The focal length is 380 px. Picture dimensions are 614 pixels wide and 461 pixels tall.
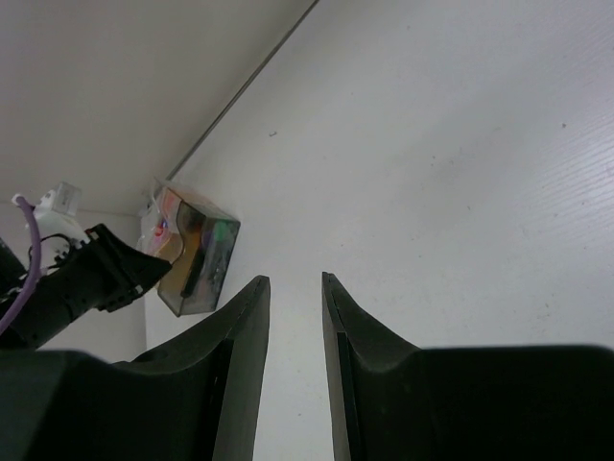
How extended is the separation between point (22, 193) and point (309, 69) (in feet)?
2.151

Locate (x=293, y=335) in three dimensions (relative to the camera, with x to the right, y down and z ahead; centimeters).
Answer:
(-1.8, 12.1, 44.8)

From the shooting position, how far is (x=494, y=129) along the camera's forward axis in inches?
11.69

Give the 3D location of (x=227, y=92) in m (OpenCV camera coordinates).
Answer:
(-0.133, -0.231, 0.621)

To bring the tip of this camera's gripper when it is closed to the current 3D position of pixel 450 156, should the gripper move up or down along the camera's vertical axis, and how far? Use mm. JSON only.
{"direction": "up", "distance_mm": 85}

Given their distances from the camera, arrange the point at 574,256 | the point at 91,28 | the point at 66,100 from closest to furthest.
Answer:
1. the point at 574,256
2. the point at 91,28
3. the point at 66,100

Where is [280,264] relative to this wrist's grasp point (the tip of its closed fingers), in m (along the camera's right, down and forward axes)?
(-0.030, 0.020, 0.332)

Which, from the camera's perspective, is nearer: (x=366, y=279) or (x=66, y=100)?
(x=366, y=279)

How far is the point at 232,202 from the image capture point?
0.588m

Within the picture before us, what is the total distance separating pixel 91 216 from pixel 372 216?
2.487 feet

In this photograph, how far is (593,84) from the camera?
251 millimetres

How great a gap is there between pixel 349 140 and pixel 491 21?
0.166 meters

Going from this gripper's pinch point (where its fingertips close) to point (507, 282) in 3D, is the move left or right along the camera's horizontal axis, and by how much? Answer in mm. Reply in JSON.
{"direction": "right", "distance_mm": 151}

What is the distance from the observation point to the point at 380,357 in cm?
7.1

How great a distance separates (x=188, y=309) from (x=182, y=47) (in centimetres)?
37.3

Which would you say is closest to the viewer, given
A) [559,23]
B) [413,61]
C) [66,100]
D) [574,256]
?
[574,256]

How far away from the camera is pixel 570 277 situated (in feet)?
0.815

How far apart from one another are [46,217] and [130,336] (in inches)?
20.27

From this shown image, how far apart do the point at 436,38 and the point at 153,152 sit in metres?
0.564

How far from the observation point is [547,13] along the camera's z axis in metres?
0.277

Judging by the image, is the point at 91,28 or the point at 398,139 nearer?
the point at 398,139

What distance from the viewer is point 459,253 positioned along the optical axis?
307 millimetres

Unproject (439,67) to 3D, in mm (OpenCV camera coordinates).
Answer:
(118, -149, 339)

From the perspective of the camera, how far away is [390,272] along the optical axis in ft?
1.165

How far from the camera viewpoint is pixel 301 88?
48.8cm

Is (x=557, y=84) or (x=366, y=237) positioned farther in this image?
(x=366, y=237)

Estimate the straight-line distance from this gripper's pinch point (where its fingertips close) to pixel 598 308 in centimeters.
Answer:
20.8
